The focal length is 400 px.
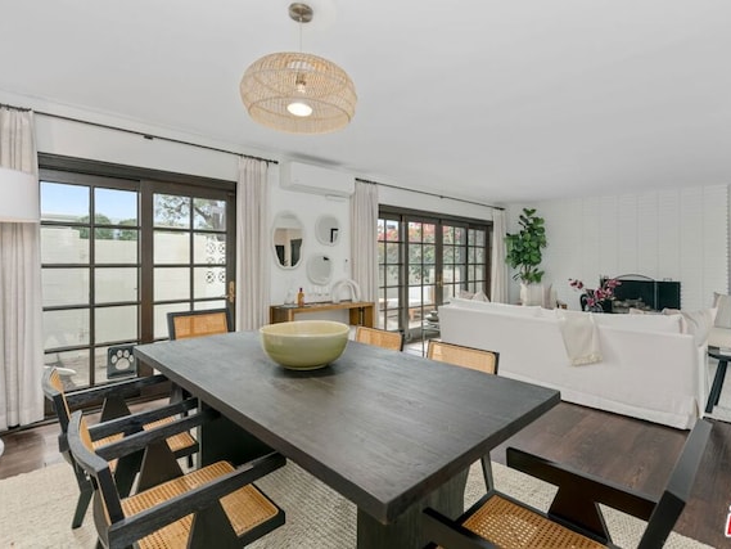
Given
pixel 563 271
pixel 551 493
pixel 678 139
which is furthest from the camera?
pixel 563 271

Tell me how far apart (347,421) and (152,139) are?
3343 mm

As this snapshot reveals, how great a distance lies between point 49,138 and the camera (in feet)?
9.92

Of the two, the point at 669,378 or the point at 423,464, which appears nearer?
the point at 423,464

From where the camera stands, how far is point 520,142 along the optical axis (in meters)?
3.82

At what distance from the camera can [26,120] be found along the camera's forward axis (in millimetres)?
2869

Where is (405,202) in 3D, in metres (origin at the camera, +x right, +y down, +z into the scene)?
(0.59, -1.05, 5.74)

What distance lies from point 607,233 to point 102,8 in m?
7.32

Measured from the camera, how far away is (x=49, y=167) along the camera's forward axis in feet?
10.0

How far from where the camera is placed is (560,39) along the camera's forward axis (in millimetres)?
2068

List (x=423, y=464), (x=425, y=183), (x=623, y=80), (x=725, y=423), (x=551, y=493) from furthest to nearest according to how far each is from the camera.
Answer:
(x=425, y=183) > (x=725, y=423) > (x=623, y=80) > (x=551, y=493) > (x=423, y=464)

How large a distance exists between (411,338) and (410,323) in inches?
9.7

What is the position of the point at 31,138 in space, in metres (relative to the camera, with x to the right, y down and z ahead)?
(-2.37, -0.97, 2.89)

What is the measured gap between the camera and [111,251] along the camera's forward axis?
338 centimetres

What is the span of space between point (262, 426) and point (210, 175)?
3.27 m

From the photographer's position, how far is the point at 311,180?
14.4 feet

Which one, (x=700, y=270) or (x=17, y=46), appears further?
(x=700, y=270)

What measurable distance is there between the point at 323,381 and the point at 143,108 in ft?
9.14

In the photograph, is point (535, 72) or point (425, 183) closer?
point (535, 72)

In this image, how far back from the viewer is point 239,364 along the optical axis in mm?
1788

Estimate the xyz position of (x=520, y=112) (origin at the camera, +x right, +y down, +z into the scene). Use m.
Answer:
(1.22, -1.27, 3.07)

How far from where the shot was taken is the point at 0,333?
9.25 ft

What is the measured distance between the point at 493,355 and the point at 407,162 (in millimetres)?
3291
